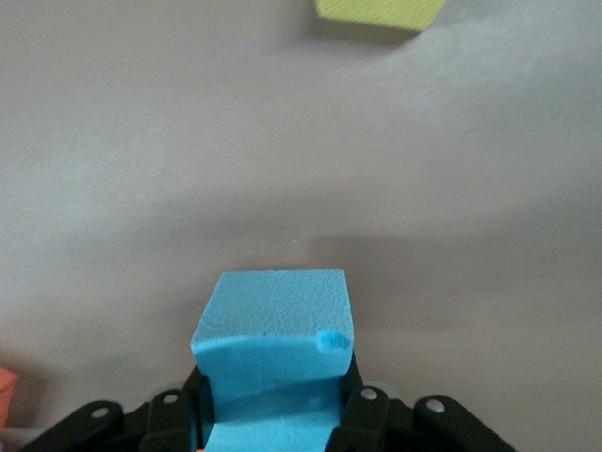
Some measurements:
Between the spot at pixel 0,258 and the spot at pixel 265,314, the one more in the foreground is the spot at pixel 265,314.
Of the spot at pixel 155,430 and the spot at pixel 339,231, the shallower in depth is the spot at pixel 155,430.
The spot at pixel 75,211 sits 25.0 centimeters from the camera.
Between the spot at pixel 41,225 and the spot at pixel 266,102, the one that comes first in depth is the spot at pixel 266,102.
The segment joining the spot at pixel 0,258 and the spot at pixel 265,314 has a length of 24.8 centimeters.
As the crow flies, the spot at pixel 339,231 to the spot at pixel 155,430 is 15.9 centimeters.
